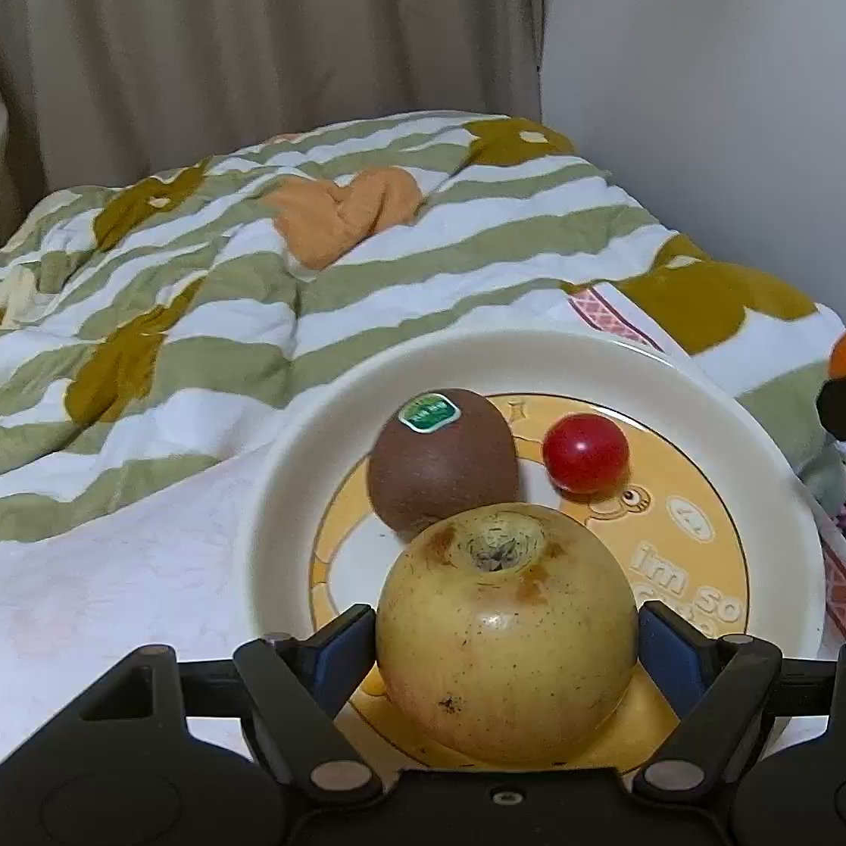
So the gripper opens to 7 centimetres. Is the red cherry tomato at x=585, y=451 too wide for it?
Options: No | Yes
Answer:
No
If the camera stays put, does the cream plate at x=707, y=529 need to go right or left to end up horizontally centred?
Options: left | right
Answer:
left
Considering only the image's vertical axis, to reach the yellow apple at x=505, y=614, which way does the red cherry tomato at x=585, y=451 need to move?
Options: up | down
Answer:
down
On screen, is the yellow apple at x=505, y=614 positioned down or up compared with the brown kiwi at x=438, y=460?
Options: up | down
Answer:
down
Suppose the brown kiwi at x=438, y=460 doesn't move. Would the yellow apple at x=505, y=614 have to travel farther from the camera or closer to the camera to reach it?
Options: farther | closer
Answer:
farther
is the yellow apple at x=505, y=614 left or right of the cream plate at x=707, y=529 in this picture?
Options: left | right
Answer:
left
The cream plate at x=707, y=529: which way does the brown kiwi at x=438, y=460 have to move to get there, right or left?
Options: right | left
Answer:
right
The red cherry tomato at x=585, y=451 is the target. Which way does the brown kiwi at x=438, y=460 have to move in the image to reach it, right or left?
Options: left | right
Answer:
right
